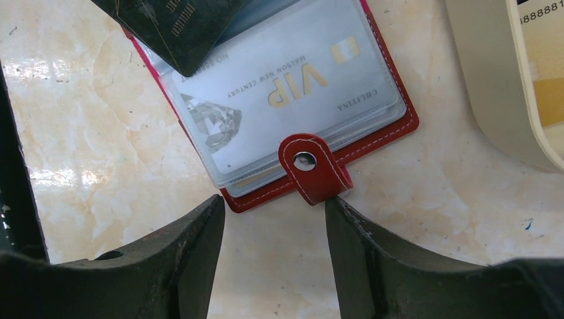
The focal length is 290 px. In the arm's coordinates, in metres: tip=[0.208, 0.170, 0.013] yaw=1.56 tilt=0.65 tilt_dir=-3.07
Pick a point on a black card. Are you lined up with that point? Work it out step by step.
Black card: at (179, 26)
Where the gripper would land if lowered vertically: (274, 201)
Gap right in the picture: about -0.039 m
Gap up in the picture: about 0.081 m
Picture right, in the arm's axes = (cos(yaw), sin(yaw)) = (cos(1.56), sin(1.56)) = (0.011, 1.000)
Picture up, in the arm's axes = (-sin(yaw), cos(yaw)) = (-1.000, 0.011)
Move = gap right * picture right + gap up * picture up = -0.039 * (0.011, 1.000) + 0.081 * (-1.000, 0.011) = (-0.081, -0.038) m
Goal = tip + move = (0.208, 0.170) + (-0.081, -0.038) = (0.127, 0.132) m
Length of the move = sqrt((-0.081)^2 + (-0.038)^2) = 0.089 m
Lined up (within 0.02 m)? 0.089 >= 0.02, so no
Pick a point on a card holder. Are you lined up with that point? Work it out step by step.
Card holder: at (330, 94)
Where the gripper would land if lowered vertically: (274, 201)
Gap right in the picture: about 0.024 m
Gap up in the picture: about 0.054 m
Picture right, in the arm's axes = (cos(yaw), sin(yaw)) = (cos(1.56), sin(1.56)) = (0.011, 1.000)
Picture up, in the arm's axes = (-sin(yaw), cos(yaw)) = (-1.000, 0.011)
Move = gap right * picture right + gap up * picture up = 0.024 * (0.011, 1.000) + 0.054 * (-1.000, 0.011) = (-0.054, 0.025) m
Goal = tip + move = (0.208, 0.170) + (-0.054, 0.025) = (0.154, 0.195) m
Length of the move = sqrt((-0.054)^2 + 0.025^2) = 0.060 m
Lined up (within 0.02 m)? 0.060 >= 0.02, so no
